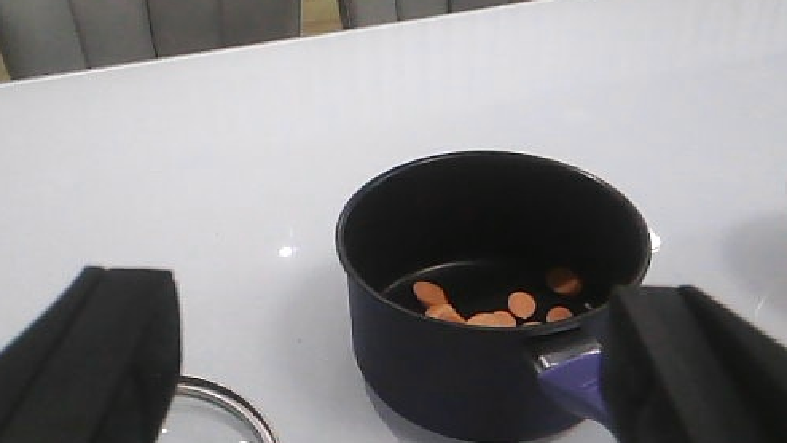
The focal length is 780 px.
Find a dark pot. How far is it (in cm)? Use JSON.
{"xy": [478, 225], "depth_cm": 51.9}
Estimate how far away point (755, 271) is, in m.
0.522
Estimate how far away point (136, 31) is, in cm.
127.4
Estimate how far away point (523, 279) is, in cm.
51.5
